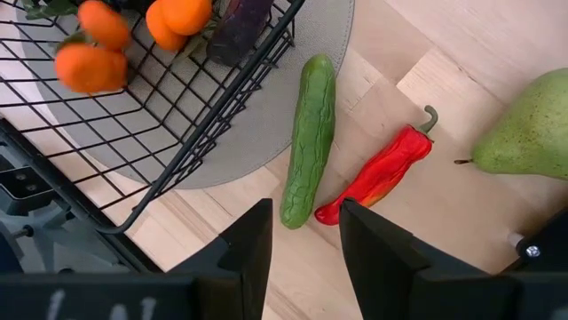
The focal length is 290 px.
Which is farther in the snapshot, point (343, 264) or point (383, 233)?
point (343, 264)

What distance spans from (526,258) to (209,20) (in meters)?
0.333

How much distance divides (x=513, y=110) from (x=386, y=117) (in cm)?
9.6

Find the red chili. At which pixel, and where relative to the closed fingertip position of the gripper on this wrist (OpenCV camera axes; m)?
(382, 173), offset (0.072, -0.005, 0.136)

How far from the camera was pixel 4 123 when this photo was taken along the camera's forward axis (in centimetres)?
36.8

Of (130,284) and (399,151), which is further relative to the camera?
(399,151)

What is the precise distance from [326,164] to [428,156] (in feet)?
0.317

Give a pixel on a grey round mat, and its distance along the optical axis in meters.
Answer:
(267, 116), 0.295 meters

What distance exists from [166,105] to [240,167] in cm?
10.9

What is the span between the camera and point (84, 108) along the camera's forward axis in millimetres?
340

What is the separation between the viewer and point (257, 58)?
16.2cm

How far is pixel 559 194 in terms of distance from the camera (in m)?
0.249

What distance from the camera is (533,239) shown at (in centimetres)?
23.1

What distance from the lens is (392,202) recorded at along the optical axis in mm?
281

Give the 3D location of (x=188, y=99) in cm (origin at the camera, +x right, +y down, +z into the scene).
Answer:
(-10.6, -6.5, 31.0)

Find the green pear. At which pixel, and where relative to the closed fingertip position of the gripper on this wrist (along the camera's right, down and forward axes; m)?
(524, 129), offset (0.160, -0.039, 0.093)

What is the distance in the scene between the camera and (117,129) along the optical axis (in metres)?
0.335

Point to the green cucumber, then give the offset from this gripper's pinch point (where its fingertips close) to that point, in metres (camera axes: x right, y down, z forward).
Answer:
[308, 137], offset (0.009, -0.037, 0.142)

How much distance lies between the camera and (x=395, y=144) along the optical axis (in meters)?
0.243

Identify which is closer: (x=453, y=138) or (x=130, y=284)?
(x=130, y=284)

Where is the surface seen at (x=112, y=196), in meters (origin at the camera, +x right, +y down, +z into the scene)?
(-0.219, 0.048, 0.357)
